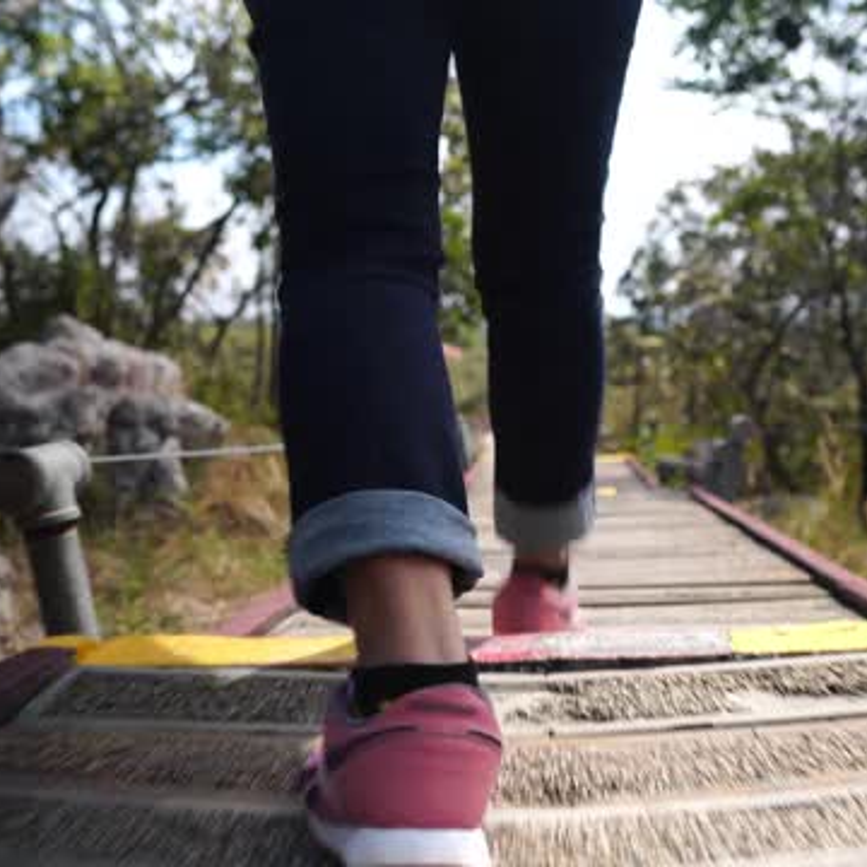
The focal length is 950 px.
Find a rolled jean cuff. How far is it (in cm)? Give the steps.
Location: (372, 538)
Opposite edges: (287, 557), (473, 526)
Size in pixels = sqrt((473 - 287)^2 + (557 - 526)^2) = 189 px
True size ≈ 16.4 cm
Distance = focal length * true size / size in pixels = 950 * 16.4 / 189 = 82.4 cm
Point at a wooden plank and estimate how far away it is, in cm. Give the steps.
Location: (675, 593)
Opposite edges: (458, 603), (824, 593)
Size in pixels = sqrt((824 - 458)^2 + (603 - 593)^2) = 366 px
True size ≈ 81.0 cm
Distance = focal length * true size / size in pixels = 950 * 81.0 / 366 = 210.2 cm
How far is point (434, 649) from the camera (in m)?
0.824
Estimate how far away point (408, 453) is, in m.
0.848
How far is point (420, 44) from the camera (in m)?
0.897
